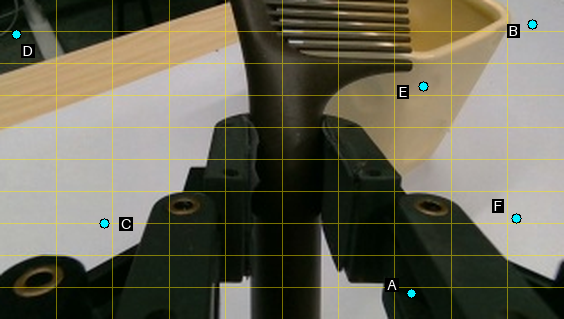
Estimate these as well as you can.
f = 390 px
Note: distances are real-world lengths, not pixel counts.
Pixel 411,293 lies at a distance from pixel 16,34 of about 169.4 centimeters.
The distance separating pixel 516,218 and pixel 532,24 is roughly 26.7 centimeters.
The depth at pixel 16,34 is 134.6 centimeters.
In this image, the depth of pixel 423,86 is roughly 18.0 centimeters.
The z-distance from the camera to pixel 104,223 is 21.9 centimeters.
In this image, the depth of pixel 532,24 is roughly 41.3 centimeters.
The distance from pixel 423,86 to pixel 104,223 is 18.7 centimeters.
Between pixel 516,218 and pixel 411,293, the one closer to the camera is pixel 411,293.
